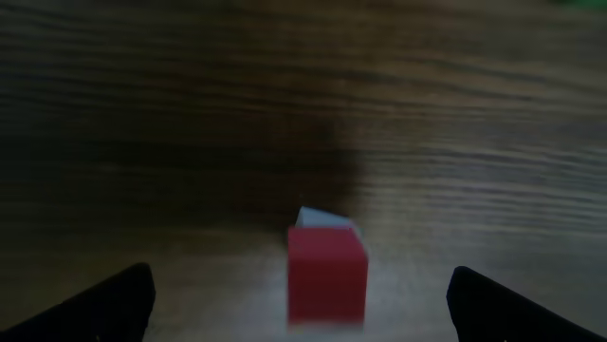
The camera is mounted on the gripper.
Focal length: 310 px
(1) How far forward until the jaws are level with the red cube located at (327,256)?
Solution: That'd be 0.5 centimeters.
